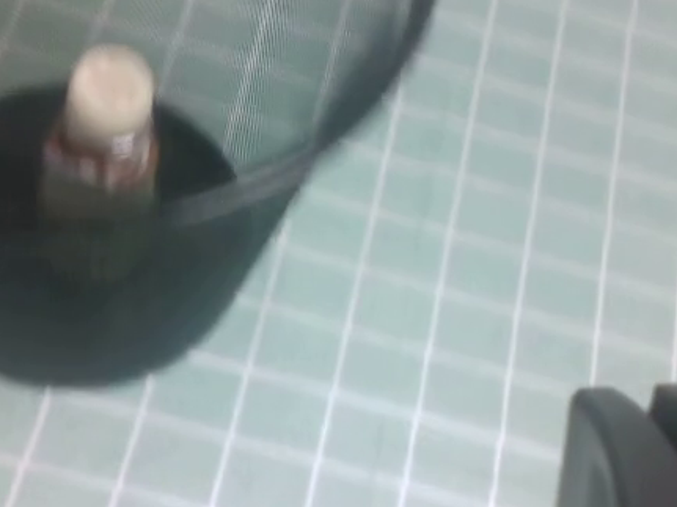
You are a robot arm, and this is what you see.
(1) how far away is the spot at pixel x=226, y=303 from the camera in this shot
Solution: about 498 mm
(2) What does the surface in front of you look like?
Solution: It is a pale green surface with a grid of white lines.
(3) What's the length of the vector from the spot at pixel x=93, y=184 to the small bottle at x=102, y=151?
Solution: about 23 mm
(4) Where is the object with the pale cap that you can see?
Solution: The bottle with the pale cap is inside the dark mesh basket.
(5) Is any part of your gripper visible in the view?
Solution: Yes, at the lower right.
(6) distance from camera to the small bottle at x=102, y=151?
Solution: about 422 mm
